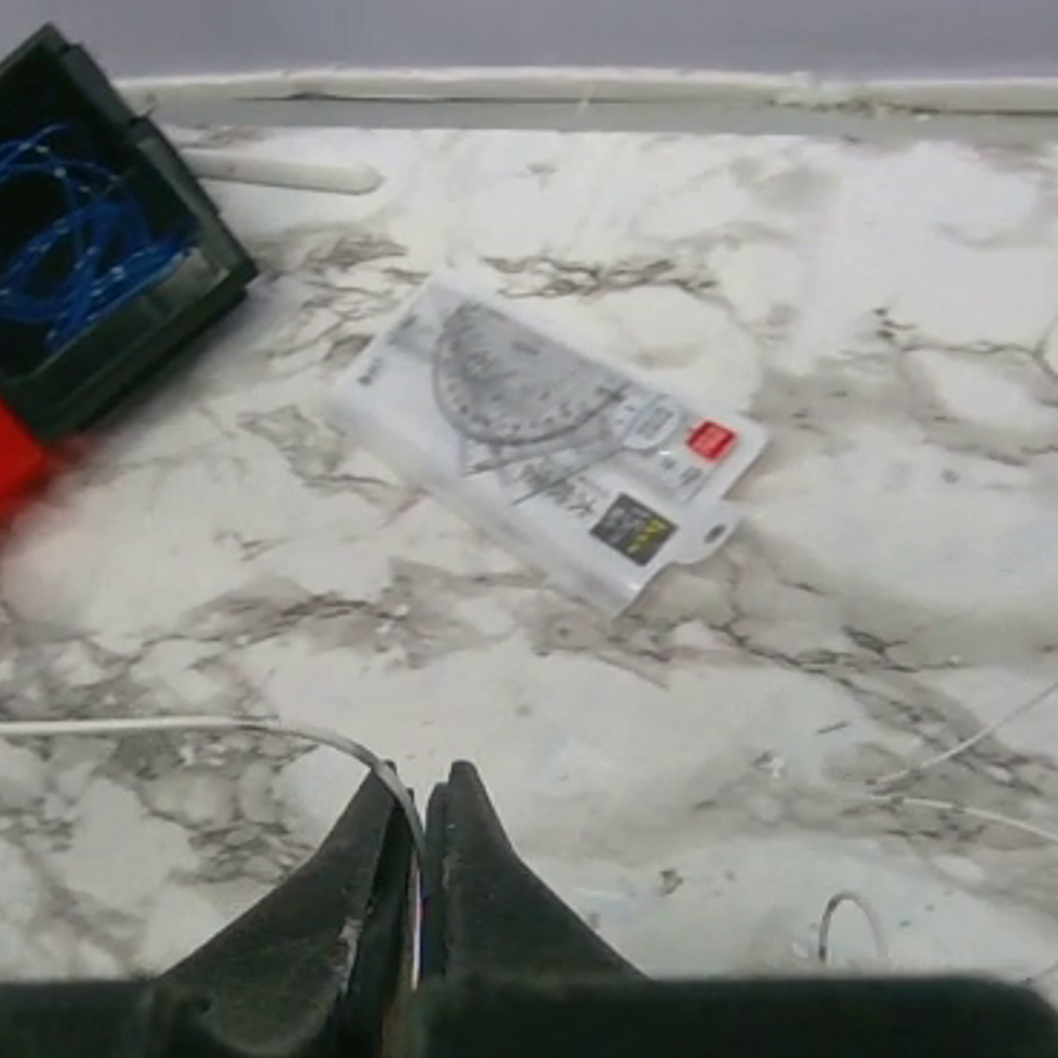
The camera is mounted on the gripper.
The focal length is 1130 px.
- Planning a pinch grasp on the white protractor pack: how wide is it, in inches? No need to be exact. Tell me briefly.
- The white protractor pack: about 3 inches.
